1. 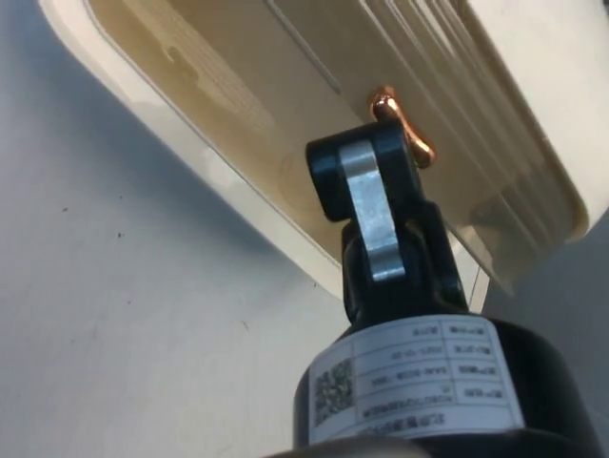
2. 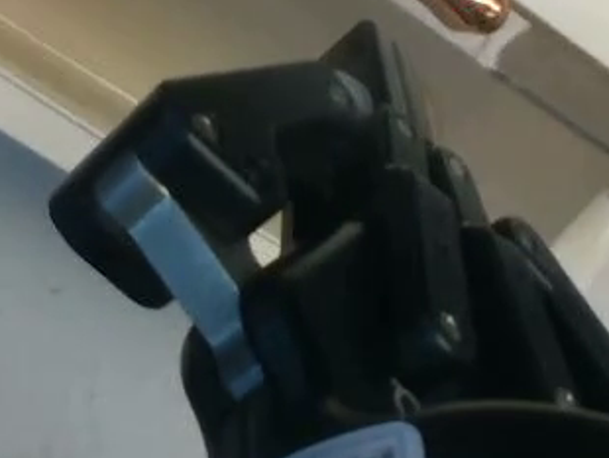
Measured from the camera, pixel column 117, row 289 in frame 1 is 19 inches away.
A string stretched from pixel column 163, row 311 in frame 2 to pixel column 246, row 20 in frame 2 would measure 6 inches.
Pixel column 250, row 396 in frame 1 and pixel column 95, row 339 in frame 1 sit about 6 inches from each other.
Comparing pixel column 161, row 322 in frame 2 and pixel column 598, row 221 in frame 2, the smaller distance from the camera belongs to pixel column 598, row 221 in frame 2.
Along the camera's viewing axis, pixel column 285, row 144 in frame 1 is 20 inches out.
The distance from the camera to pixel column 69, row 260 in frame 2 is 23 inches.
